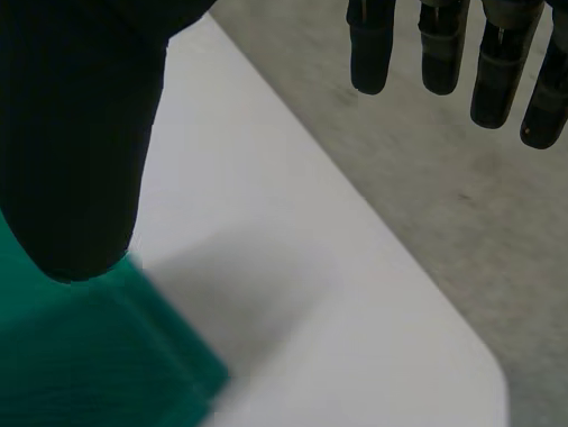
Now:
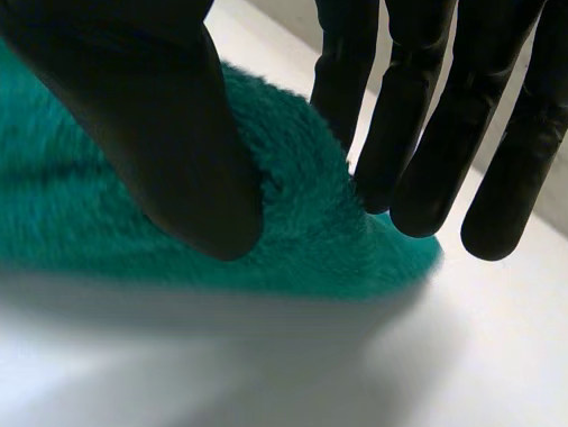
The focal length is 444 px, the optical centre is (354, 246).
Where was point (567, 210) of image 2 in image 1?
[347, 145]
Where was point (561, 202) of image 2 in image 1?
[344, 137]
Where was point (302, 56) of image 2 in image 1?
out of view
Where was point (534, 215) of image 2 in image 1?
[318, 144]
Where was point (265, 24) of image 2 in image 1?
out of view
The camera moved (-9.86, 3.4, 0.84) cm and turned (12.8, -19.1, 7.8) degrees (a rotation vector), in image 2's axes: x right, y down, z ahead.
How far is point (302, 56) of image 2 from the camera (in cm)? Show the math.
In image 1: out of view, so can't triangulate
Depth ~ 67.5 cm
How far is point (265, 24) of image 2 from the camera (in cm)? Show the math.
In image 1: out of view, so can't triangulate
Depth ~ 72.8 cm
